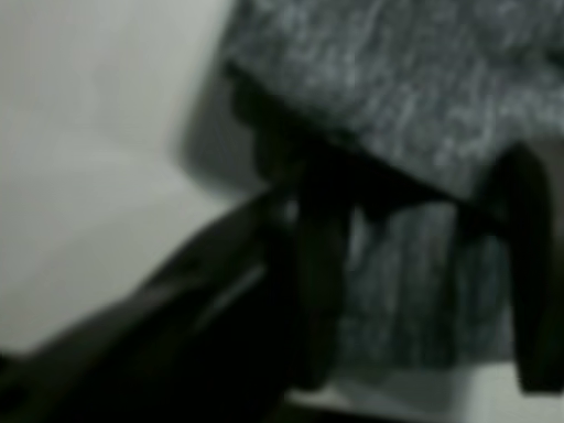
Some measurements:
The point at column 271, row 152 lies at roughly 11.2 centimetres from the camera.
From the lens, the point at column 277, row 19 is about 10.2 centimetres away.
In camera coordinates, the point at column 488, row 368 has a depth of 13.2 centimetres.
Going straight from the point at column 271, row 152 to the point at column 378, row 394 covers 5.5 centimetres.
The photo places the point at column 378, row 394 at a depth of 12.4 centimetres.
